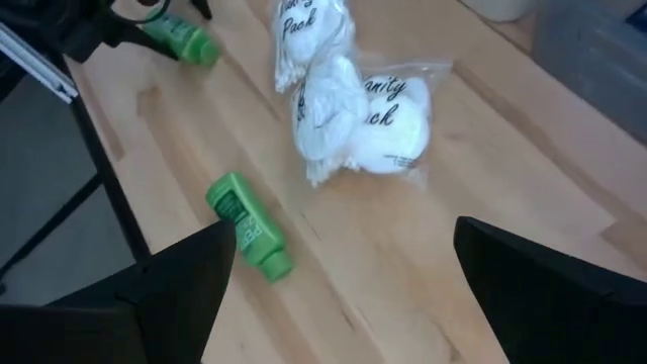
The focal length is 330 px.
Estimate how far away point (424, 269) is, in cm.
24.0
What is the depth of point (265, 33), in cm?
33.2
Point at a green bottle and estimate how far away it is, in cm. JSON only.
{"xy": [233, 200], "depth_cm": 27.5}
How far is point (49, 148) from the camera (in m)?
1.851
